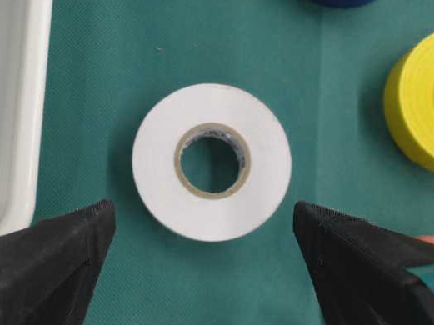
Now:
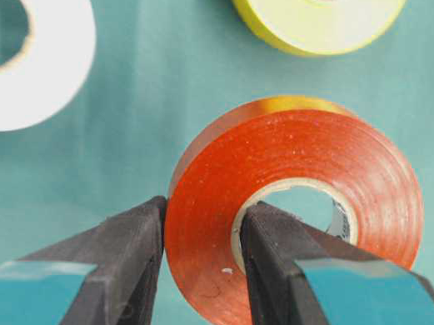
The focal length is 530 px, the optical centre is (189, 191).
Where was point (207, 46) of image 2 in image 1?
[372, 170]
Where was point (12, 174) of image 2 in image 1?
[220, 280]
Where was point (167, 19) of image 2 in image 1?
[338, 151]
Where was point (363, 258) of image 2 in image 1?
on the gripper
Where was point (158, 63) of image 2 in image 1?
[334, 185]
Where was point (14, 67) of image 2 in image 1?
[232, 190]
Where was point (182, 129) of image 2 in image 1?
hidden
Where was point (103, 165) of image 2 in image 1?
[293, 271]
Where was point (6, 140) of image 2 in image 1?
[215, 251]
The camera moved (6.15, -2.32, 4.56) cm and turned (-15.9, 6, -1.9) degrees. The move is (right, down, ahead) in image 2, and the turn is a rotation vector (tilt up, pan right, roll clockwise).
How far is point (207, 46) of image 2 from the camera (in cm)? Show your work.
Same point in image 1: (372, 170)
Lens distortion: small
Corrected for the turn = (372, 170) rotated by (15.9, -6, 1.9) degrees = (322, 25)
Parallax in x = 322 - 207 = 115 px
Pixels from centre = 322 - 189 = 133 px
Depth = (focal length * move right - pixels from centre * move ahead) / parallax = (530 * 6.15 - 133 * 4.56) / 115 = (3259.5 - 606.48) / 115 = 2653.02 / 115 = 23.1 cm
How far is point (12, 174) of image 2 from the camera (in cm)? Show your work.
Same point in image 1: (220, 280)
Lens distortion: small
Corrected for the turn = (220, 280) rotated by (15.9, -6, 1.9) degrees = (164, 132)
Parallax in x = 164 - 12 = 152 px
Pixels from centre = 164 - 189 = -25 px
Depth = (focal length * move right - pixels from centre * move ahead) / parallax = (530 * 6.15 - (-25) * 4.56) / 152 = (3259.5 - (-114)) / 152 = 3373.5 / 152 = 22.2 cm
